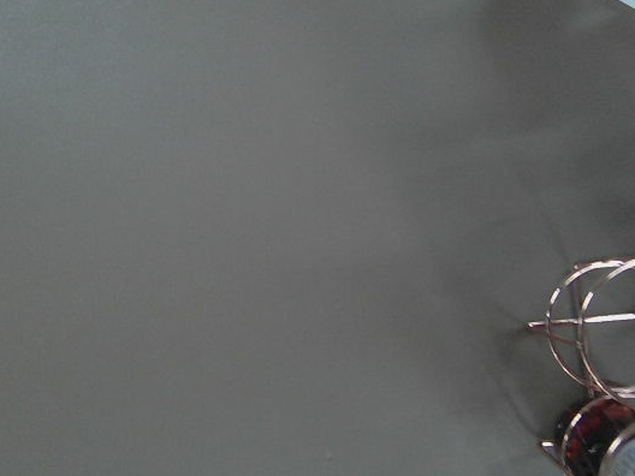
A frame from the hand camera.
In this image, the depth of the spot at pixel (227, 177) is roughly 49.5 cm.
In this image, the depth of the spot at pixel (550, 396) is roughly 46.0 cm.
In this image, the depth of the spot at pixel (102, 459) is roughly 47.9 cm.
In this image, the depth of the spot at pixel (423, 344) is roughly 47.1 cm.
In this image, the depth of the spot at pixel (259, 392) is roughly 47.6 cm.
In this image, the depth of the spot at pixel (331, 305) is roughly 47.9 cm.
